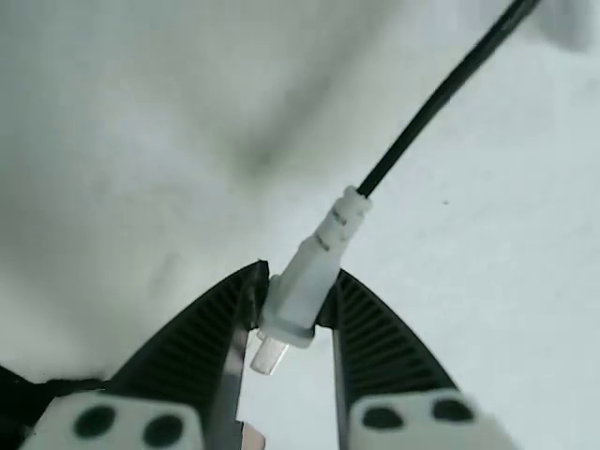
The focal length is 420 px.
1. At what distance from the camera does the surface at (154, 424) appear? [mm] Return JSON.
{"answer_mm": 71}
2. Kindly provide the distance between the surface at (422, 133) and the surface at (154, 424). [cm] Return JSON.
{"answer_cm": 10.4}
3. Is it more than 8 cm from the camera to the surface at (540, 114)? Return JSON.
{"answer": true}
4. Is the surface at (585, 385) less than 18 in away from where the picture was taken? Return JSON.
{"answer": true}
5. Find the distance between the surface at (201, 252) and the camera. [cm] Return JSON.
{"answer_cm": 16.1}
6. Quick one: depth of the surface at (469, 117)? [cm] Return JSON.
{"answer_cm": 12.6}
